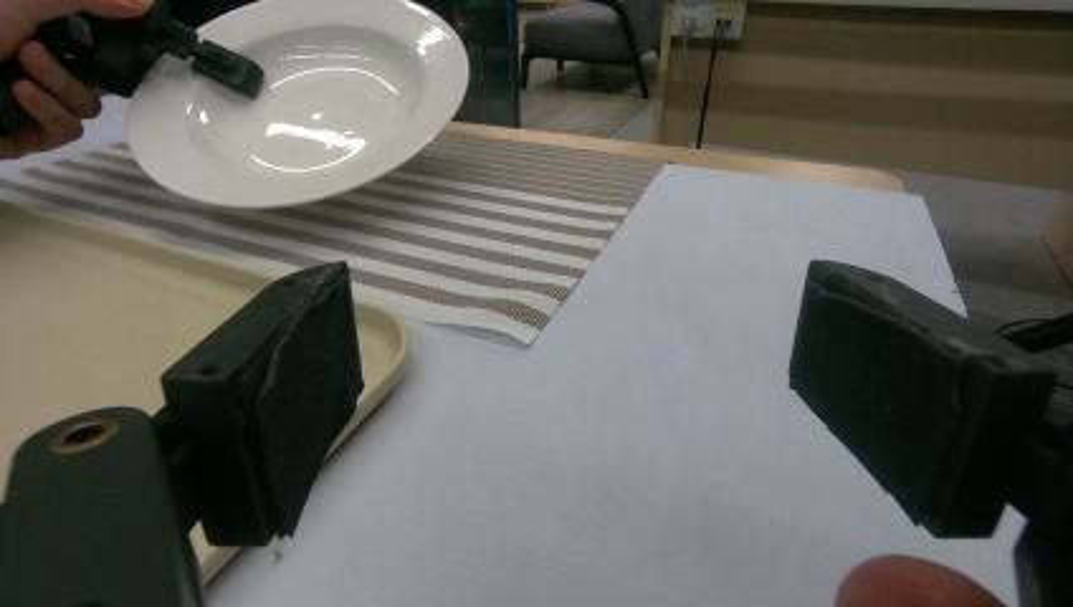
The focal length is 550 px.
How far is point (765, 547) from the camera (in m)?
0.159
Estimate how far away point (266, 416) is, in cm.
6.9
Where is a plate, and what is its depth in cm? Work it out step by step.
Pixel: (297, 94)
Opposite edges: (132, 104), (459, 104)
Size in pixels = 459 - 132 = 327 px
Real size: about 21.3 cm
Distance = focal length * real size / size in pixels = 550 * 21.3 / 327 = 35.8 cm
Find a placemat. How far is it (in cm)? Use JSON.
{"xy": [507, 228], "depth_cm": 32.9}
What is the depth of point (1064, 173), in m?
1.259
